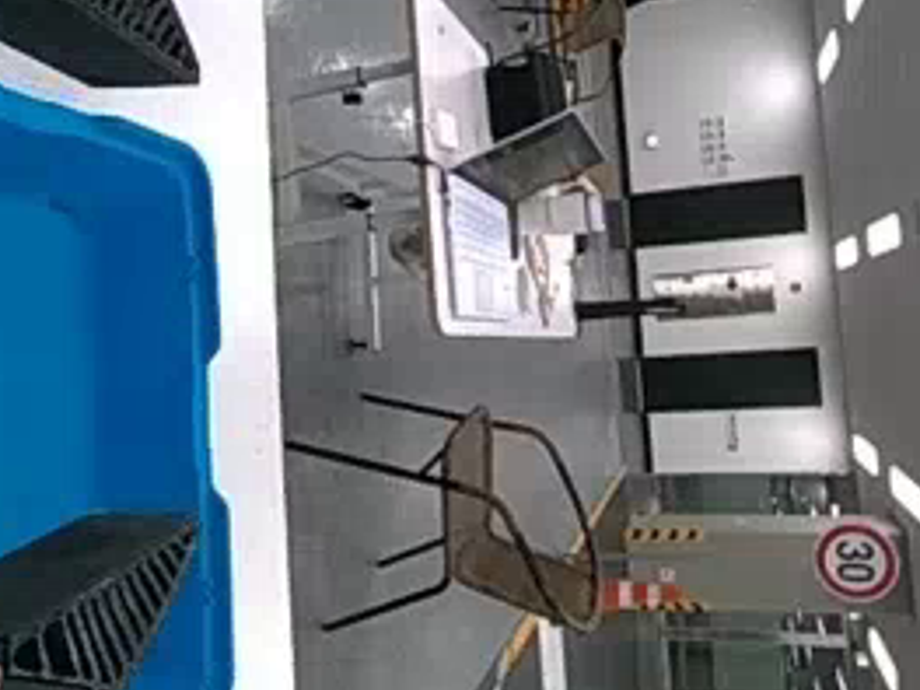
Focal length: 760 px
the round sign span across: 0.4 meters
the round sign distance from viewpoint: 4.3 meters
